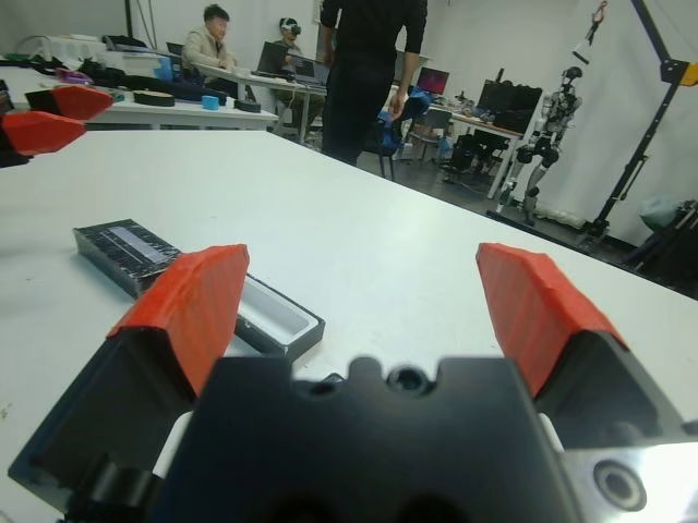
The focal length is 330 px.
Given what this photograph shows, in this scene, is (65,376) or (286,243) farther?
(286,243)

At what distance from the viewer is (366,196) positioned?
60.7cm

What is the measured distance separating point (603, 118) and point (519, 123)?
564 mm

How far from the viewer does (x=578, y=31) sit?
7.232 ft

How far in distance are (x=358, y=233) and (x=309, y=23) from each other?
3289 millimetres

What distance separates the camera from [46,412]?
0.187 m

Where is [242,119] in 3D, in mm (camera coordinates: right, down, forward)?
(-386, -538, 1073)

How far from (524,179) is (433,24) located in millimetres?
1976

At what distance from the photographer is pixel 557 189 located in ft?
8.564

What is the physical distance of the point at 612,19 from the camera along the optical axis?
6.818 ft

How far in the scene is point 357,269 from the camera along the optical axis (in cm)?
39.0

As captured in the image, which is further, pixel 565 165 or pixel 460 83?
pixel 460 83

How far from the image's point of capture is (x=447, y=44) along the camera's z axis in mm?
3192

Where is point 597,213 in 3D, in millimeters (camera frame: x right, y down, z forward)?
(1829, -533, 2496)

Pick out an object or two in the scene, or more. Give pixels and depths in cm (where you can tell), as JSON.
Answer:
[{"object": "lid", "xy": [125, 247], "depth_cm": 29.6}, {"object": "person", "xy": [365, 67]}, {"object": "box", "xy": [277, 317], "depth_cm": 28.1}]

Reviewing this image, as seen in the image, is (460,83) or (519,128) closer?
(519,128)

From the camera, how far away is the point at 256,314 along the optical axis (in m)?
0.287

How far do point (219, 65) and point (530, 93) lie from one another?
7.541 feet
